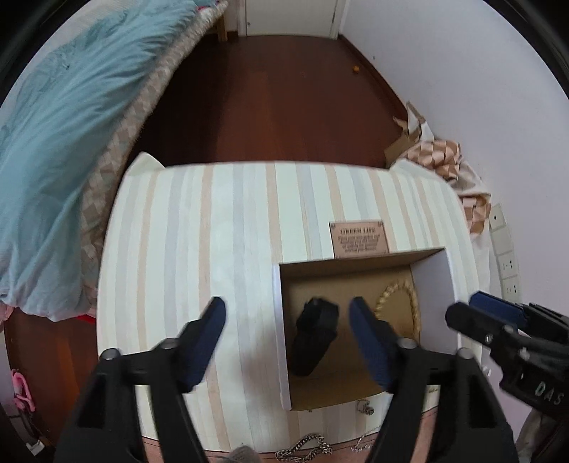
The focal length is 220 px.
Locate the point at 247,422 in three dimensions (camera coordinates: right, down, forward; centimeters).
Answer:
(-4.3, 20.2, 18.1)

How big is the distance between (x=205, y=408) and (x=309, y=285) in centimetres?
19.1

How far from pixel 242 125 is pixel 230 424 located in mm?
1040

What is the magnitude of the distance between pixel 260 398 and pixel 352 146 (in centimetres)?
99.0

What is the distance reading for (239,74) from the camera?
105.1 cm

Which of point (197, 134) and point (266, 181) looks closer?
point (266, 181)

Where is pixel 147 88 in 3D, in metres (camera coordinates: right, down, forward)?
(-0.349, -0.387, 0.363)

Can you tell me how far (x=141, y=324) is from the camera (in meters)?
0.21

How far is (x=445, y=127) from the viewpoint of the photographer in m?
0.69

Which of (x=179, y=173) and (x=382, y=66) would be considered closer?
(x=179, y=173)

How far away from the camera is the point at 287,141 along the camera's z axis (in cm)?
87.7

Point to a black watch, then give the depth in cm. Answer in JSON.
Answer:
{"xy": [315, 335], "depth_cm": 16.9}

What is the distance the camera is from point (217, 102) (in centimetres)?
94.4

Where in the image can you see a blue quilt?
[60,118]

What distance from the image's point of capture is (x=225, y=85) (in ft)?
3.30

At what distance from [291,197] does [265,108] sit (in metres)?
0.92

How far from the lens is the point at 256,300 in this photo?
22.7 cm

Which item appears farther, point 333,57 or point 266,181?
point 333,57

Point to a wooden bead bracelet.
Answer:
[398, 306]

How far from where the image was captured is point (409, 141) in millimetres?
656

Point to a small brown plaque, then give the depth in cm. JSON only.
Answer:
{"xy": [359, 237], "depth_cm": 25.8}

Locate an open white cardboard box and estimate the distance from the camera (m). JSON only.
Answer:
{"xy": [279, 321], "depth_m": 0.155}
